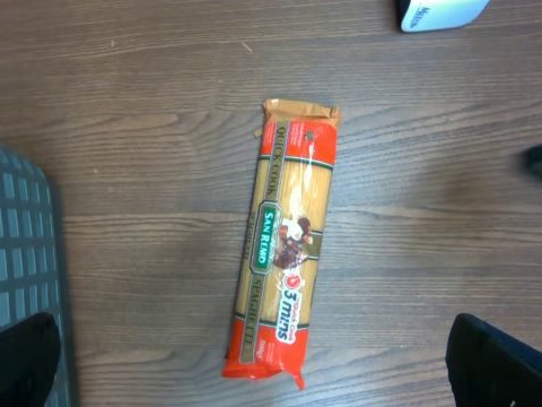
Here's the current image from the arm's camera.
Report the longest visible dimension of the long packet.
approx. 31 centimeters
